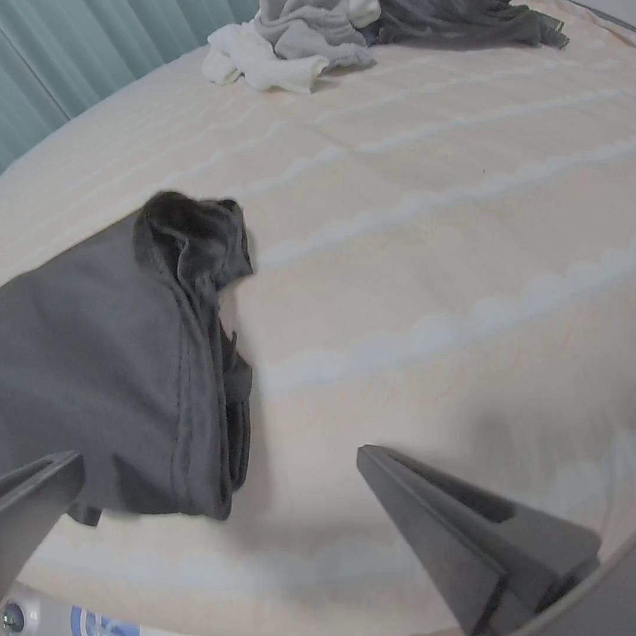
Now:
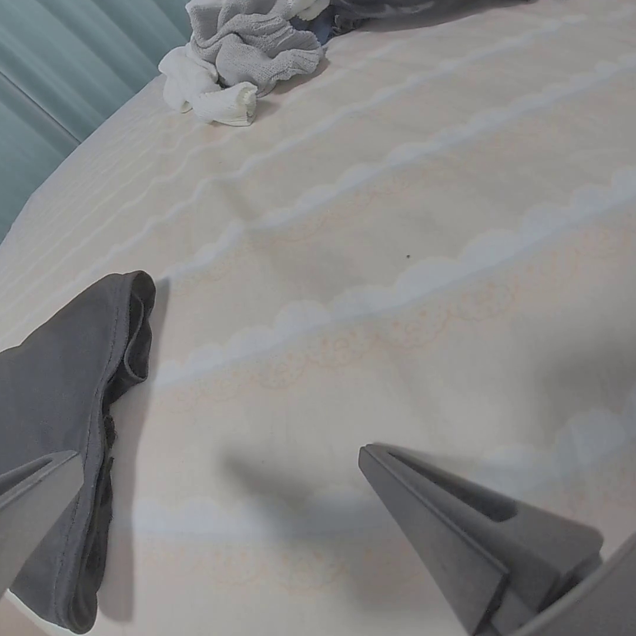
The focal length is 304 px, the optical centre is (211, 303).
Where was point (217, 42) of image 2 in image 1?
[284, 24]
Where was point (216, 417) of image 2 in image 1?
[366, 267]
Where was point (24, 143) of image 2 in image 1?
[12, 111]
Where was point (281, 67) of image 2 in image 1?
[345, 53]
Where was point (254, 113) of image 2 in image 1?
[314, 85]
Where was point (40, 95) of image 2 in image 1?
[40, 64]
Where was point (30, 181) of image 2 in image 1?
[9, 152]
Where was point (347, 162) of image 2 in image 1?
[418, 120]
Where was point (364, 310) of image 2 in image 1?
[465, 195]
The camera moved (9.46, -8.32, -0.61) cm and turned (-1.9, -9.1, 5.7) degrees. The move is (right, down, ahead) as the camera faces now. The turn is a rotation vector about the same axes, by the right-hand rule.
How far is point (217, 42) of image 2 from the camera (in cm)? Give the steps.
In image 1: (284, 24)
Lens distortion: too large to triangulate
Depth by eye ≈ 27.7 cm
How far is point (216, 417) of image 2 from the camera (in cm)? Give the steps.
In image 1: (366, 267)
Lens distortion: too large to triangulate
Depth by eye ≈ 13.4 cm
